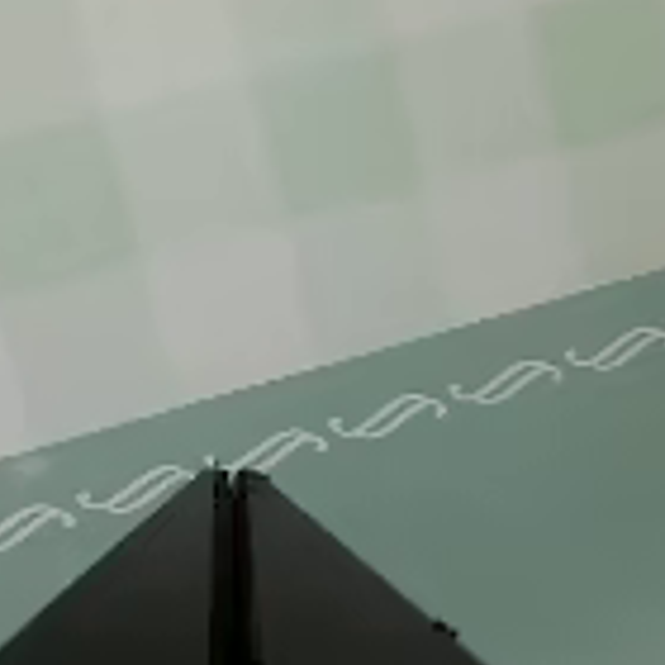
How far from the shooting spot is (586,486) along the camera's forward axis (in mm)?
324

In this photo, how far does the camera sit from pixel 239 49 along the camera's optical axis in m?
0.288

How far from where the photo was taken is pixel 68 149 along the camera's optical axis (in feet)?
0.919

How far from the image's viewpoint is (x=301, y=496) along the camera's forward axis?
0.996 ft

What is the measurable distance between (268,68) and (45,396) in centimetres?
10.1

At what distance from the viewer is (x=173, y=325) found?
291 mm

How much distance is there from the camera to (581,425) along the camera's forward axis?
0.322 m

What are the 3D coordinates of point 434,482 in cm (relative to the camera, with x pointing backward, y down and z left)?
(-31.3, 4.1, -2.8)

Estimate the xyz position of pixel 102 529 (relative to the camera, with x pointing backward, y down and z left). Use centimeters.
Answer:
(-29.1, 5.1, 5.9)

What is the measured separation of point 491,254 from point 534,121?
3.7cm

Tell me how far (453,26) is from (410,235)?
5.6cm

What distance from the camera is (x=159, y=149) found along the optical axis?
0.286 meters

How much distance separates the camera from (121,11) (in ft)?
0.919

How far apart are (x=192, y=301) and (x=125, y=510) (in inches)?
2.24

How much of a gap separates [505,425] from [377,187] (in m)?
0.074

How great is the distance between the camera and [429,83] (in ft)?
0.988

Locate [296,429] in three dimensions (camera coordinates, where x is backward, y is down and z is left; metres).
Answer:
(-0.302, 0.026, 0.009)

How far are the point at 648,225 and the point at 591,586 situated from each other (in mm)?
102
